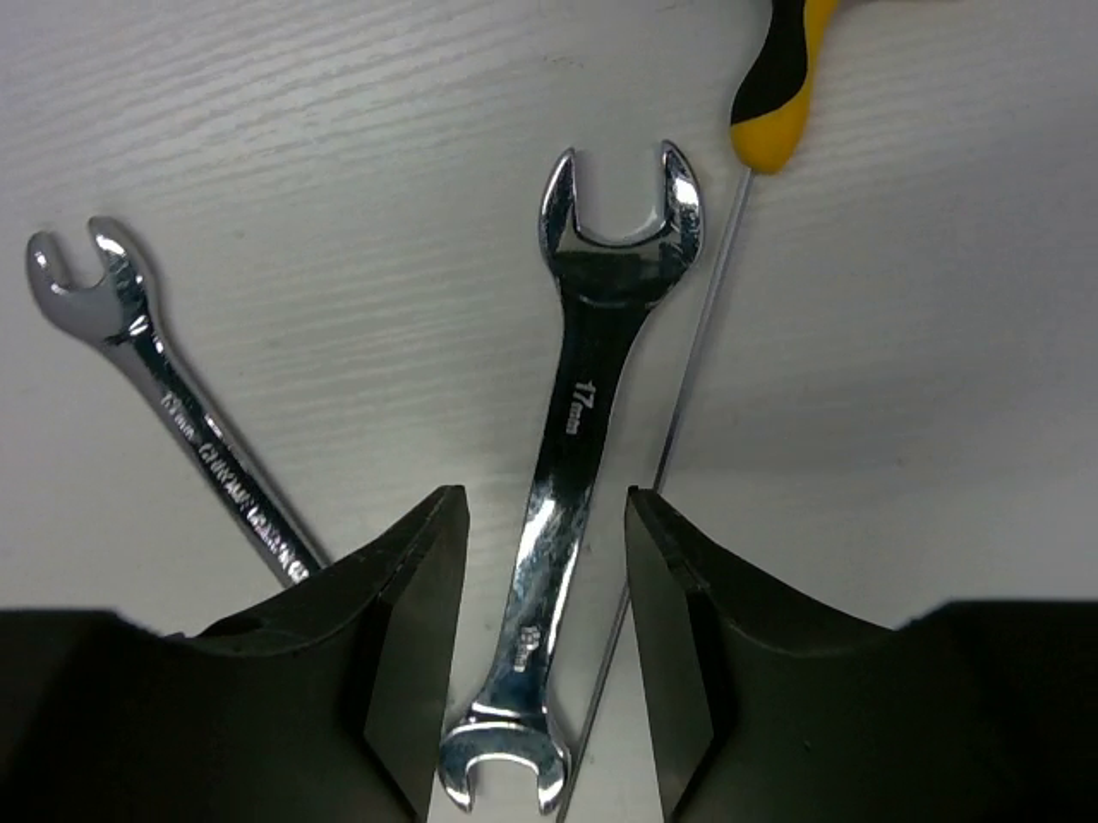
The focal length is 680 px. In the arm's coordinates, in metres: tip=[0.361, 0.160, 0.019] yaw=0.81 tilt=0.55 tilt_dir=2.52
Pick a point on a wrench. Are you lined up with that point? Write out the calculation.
Wrench: pixel (611, 283)
Where the gripper would land: (548, 481)
Offset right in the picture ≈ 0.014 m
Offset up in the picture ≈ 0.046 m
Picture right, in the arm's axes = (cos(yaw), sin(yaw)) = (cos(0.81), sin(0.81)) = (0.689, 0.724)
Picture up, in the arm's axes = (-sin(yaw), cos(yaw)) = (-0.724, 0.689)
Move = offset right × picture right + offset up × picture up = 0.014 × (0.689, 0.724) + 0.046 × (-0.724, 0.689) = (-0.024, 0.042) m
Target = tip + move = (0.361, 0.160) + (-0.024, 0.042) = (0.337, 0.202) m
Length of the move = √((-0.024)² + 0.042²) = 0.048 m
Lined up (within 0.02 m)? 0.048 ≥ 0.02, so no
